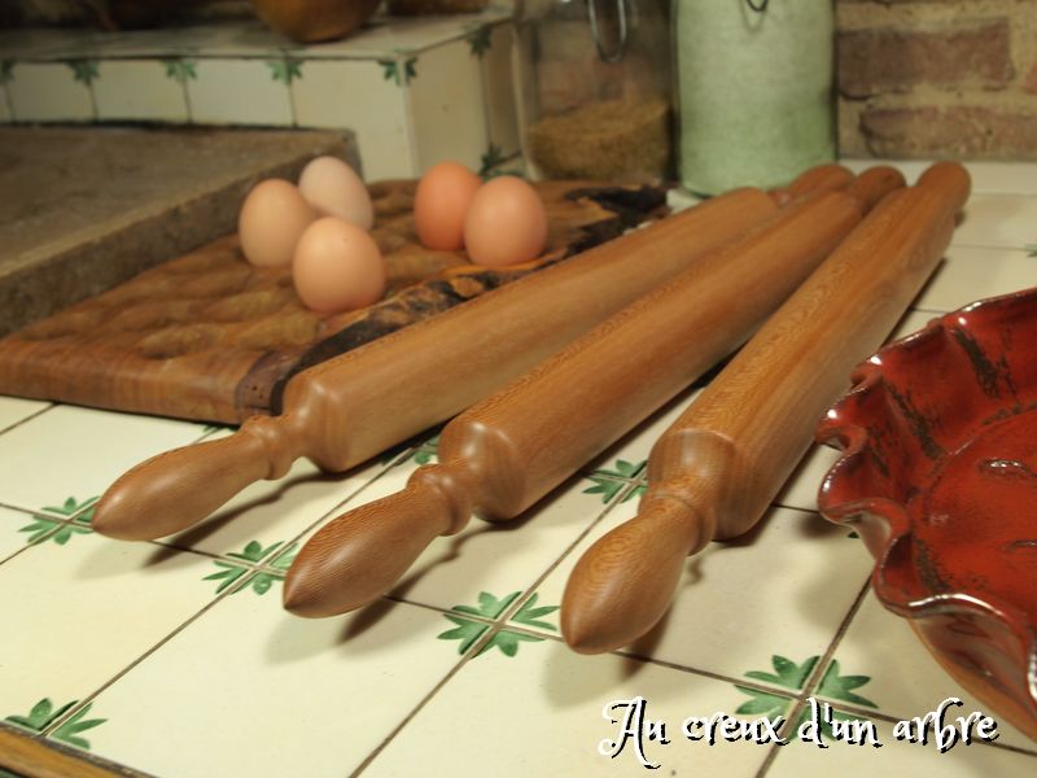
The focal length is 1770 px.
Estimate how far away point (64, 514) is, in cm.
74.2
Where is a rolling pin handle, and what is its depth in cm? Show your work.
Location: (375, 543)
Endpoints: (285, 608), (467, 479)
Span in pixels = √((467 − 285)² + (608 − 479)²) = 223 px
Physical span ≈ 7.7 cm
Depth = focal length × physical span ÷ span in pixels = 1770 × 7.7 ÷ 223 = 61.1 cm
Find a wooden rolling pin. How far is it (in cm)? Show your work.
Location: (431, 367)
Endpoints: (93, 528), (845, 170)
Span in pixels = √((845 − 93)² + (528 − 170)²) = 833 px
Physical span ≈ 35.2 cm
Depth = focal length × physical span ÷ span in pixels = 1770 × 35.2 ÷ 833 = 74.8 cm
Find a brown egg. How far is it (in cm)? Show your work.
Location: (337, 267)
Endpoints: (310, 224), (363, 306)
Span in pixels = √((363 − 310)² + (306 − 224)²) = 98 px
Physical span ≈ 4.8 cm
Depth = focal length × physical span ÷ span in pixels = 1770 × 4.8 ÷ 98 = 86.7 cm
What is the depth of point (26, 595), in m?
0.68
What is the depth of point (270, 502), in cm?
72.9
